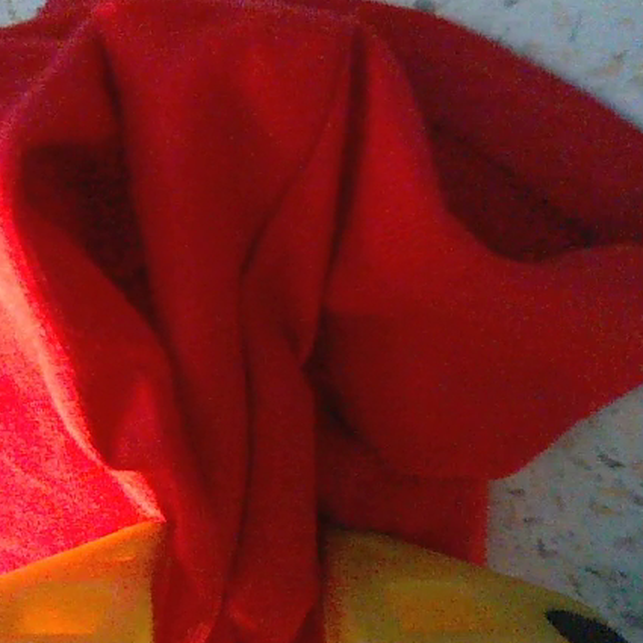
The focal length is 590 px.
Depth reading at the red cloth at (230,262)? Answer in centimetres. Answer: 6.4
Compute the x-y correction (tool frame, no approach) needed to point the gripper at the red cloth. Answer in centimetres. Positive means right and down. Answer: -0.2, -5.1
